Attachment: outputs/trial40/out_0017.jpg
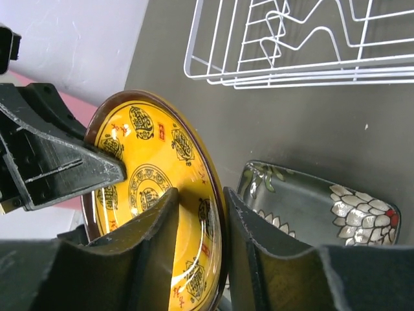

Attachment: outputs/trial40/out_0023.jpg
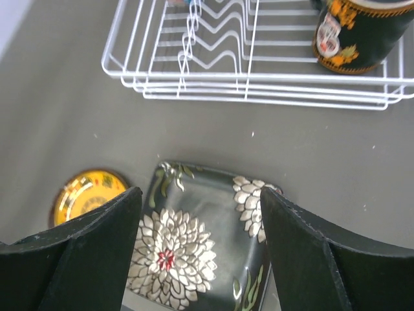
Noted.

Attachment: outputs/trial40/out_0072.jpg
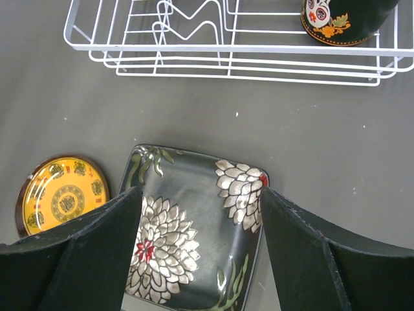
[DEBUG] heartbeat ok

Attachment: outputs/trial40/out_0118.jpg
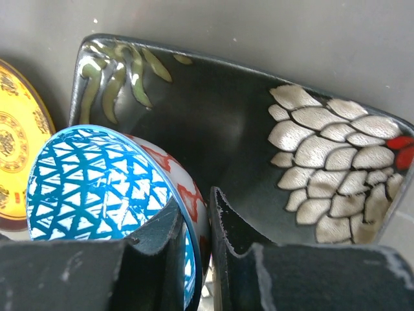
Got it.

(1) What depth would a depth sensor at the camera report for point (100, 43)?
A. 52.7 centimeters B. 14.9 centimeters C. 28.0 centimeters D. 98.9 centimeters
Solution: B
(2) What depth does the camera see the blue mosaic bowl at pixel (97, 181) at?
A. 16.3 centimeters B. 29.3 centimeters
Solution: A
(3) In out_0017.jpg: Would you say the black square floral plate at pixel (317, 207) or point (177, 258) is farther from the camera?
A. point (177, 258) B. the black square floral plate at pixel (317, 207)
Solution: B
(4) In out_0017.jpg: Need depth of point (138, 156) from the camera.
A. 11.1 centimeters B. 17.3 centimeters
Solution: B
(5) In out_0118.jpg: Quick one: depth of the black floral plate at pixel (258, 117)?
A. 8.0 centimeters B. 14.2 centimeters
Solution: B
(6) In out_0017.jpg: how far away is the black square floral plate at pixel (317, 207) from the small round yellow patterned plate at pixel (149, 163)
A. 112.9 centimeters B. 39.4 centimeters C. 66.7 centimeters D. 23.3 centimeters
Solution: D
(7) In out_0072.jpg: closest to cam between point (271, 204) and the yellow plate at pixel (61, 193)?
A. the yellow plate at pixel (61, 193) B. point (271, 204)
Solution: B
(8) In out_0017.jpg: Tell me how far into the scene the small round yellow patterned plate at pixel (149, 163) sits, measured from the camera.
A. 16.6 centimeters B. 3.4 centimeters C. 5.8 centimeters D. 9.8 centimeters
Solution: A
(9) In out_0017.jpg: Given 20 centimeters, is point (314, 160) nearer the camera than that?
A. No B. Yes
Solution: A
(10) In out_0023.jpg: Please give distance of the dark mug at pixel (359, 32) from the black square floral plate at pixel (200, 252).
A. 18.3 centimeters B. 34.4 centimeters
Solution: B
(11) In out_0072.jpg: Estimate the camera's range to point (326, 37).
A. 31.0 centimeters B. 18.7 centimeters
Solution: A
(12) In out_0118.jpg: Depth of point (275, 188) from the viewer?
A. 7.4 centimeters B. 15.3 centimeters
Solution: B
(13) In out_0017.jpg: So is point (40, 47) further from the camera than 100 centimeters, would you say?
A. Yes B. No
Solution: B
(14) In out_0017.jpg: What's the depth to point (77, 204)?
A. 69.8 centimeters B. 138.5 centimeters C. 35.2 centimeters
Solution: A
